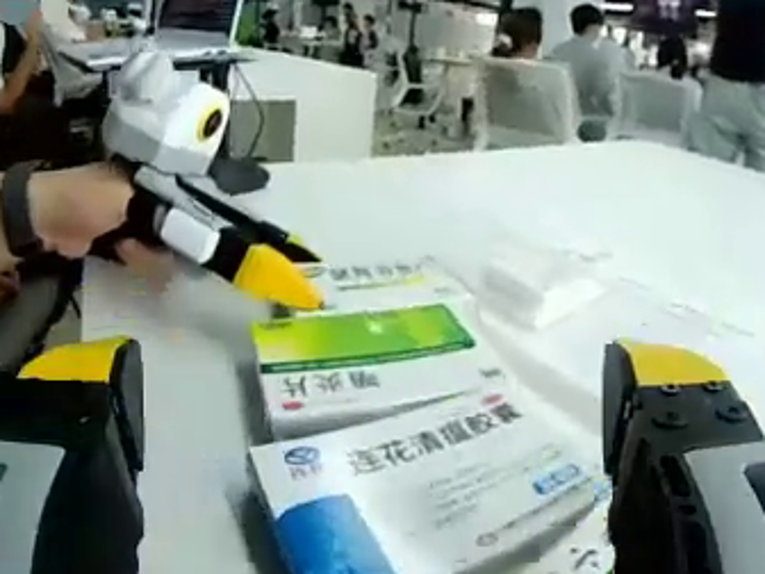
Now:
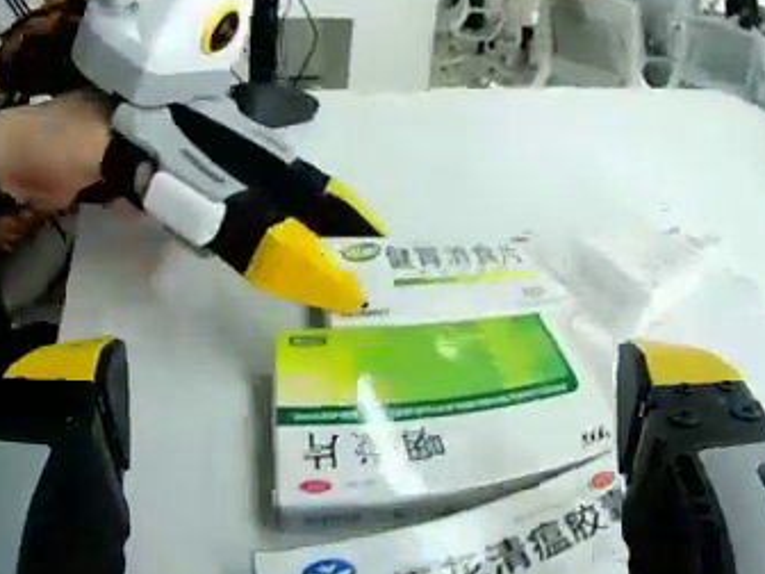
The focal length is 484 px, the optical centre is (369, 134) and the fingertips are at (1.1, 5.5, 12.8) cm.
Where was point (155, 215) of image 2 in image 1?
[168, 242]
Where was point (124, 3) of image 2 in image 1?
[143, 98]
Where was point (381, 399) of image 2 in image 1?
[333, 355]
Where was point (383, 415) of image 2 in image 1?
[336, 364]
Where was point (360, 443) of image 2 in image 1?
[321, 380]
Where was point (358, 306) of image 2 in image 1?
[316, 302]
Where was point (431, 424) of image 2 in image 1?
[369, 369]
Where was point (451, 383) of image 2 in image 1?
[382, 345]
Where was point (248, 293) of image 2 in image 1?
[230, 301]
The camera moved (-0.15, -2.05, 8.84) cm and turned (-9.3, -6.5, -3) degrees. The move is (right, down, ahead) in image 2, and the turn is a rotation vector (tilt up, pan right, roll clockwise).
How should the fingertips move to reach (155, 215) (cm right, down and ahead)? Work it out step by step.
Same point in image 1: (168, 242)
Lens distortion: too large to triangulate
Estimated depth ≈ 18.1 cm
Right of the camera ≈ -8.7 cm
Down from the camera ≈ 3.3 cm
From the fingertips = (right, down, depth) − fingertips = (-8.7, 3.3, 18.1) − (1.1, 5.5, 12.8) = (-9.8, -2.2, 5.3) cm
Between the fingers? no
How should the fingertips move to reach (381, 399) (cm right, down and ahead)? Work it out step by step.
Same point in image 1: (333, 355)
Lens distortion: noticeable, but triangulation still works here
Without the rotation = (333, 355) rotated by (9.3, 6.5, 3) degrees = (380, 265)
Shift in y = 265 − 399 = -134 px
Pixels from centre = 265 − 134 = 131 px
Depth = (focal length × move down − pixels from centre × move ahead) / shift = (484 × (-2.05) − 131 × 8.84) / (-134) = (-992.2 − 1158.04) / (-134) = -2150.24 / (-134) = 16.0 cm
Right of the camera ≈ 0.4 cm
Down from the camera ≈ 9.8 cm
From the fingertips = (right, down, depth) − fingertips = (0.4, 9.8, 16.0) − (1.1, 5.5, 12.8) = (-0.7, 4.3, 3.2) cm
Between the fingers? no
